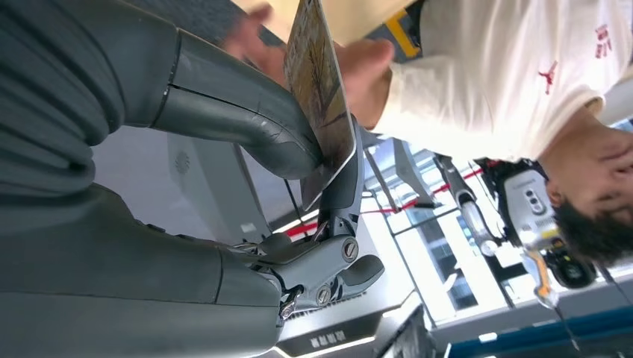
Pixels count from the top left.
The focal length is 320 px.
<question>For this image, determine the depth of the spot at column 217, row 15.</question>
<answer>Looks like 130.6 centimetres.</answer>
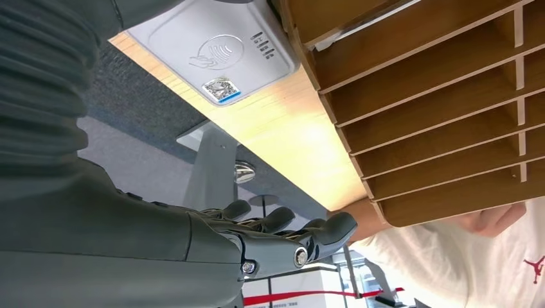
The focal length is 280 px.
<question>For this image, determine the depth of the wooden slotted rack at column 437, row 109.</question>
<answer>Looks like 16.7 centimetres.</answer>
